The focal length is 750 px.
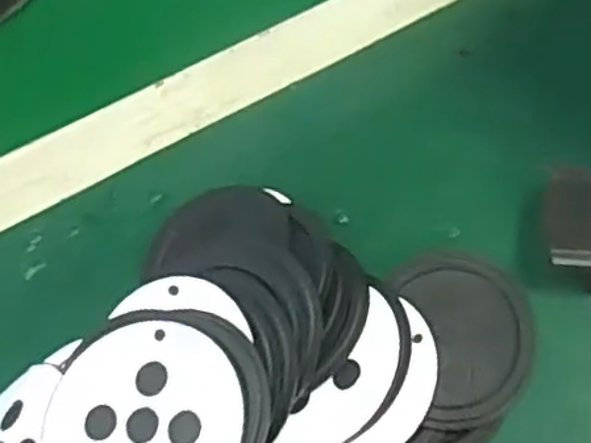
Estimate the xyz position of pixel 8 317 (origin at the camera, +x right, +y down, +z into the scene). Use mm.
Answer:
(-110, 36, 323)

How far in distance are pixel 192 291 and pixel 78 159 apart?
112 millimetres

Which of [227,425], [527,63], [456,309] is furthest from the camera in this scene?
[527,63]

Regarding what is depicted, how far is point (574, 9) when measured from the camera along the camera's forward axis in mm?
331

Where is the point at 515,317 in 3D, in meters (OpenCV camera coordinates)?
(0.079, 0.035, 0.265)

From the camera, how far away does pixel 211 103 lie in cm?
34.6

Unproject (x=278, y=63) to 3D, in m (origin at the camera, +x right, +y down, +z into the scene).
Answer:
(-0.007, -0.074, 0.347)

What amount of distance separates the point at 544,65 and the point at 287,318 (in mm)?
170

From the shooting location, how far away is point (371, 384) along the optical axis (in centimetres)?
26.6

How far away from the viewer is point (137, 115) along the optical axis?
35.0 centimetres

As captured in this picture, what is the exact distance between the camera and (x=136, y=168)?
34.0cm

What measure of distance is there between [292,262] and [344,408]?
53 millimetres

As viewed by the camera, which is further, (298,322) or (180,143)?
(180,143)

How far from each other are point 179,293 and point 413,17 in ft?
0.564

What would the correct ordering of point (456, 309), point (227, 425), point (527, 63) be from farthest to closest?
point (527, 63), point (456, 309), point (227, 425)

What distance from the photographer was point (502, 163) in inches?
12.46

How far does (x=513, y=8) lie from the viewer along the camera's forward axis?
13.25 inches

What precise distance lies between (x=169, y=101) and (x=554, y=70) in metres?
0.178

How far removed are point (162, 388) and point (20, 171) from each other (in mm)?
148

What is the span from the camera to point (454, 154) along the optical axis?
321 millimetres

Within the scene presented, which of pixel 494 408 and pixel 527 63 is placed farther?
pixel 527 63

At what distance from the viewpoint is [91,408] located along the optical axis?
10.11 inches
